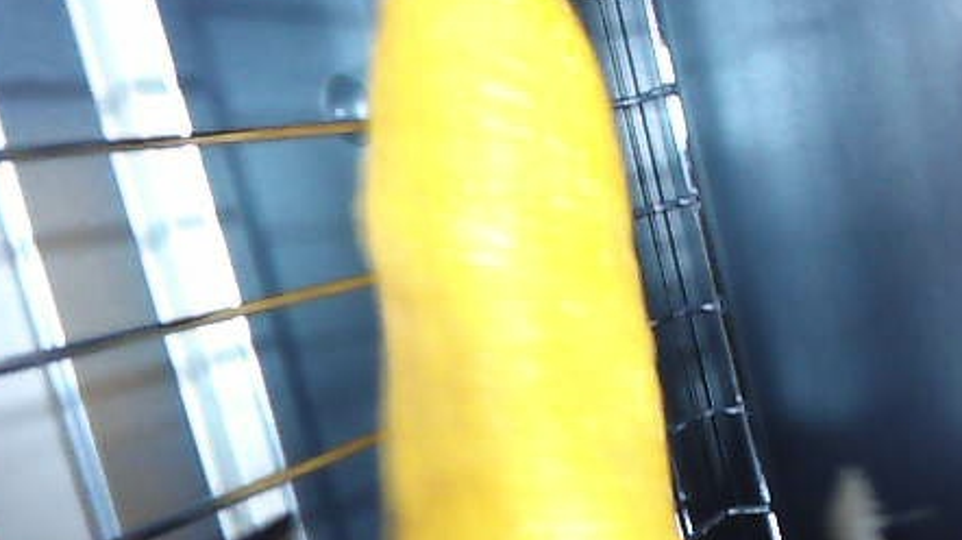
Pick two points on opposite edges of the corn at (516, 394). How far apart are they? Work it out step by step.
Actual span: about 3.9 cm
Opposite edges: (381, 419), (655, 369)
Apparent span = sqrt((655 - 381)^2 + (419 - 369)^2) = 279 px
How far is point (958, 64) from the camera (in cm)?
26.2
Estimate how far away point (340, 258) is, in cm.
24.3
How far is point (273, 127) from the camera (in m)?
0.231
